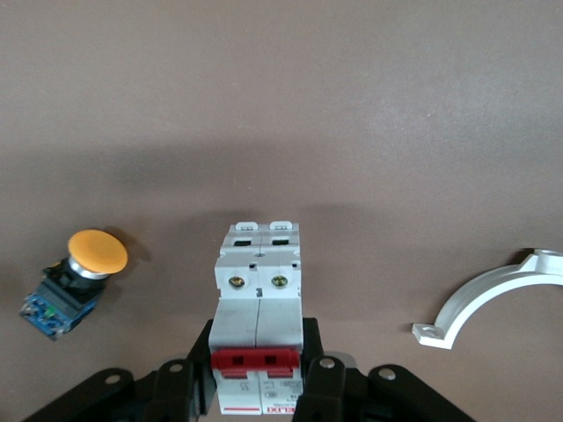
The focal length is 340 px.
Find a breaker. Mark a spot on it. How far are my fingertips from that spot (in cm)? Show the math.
Where the fingertips would meet: pixel (261, 336), depth ≈ 16.4 cm
Breaker: pixel (257, 330), depth ≈ 13.0 cm
Forward = object depth - fingertip depth = 13.0 - 16.4 = -3.4 cm
Right of the fingertips ≈ 0.1 cm
Down from the fingertips ≈ -1.5 cm
Total distance = √(forward² + right² + down²) = √((-3.4)² + 0.1² + (-1.5)²) = 3.7 cm
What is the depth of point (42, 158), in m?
0.247
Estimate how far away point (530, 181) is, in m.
0.222
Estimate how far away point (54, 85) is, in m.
0.235
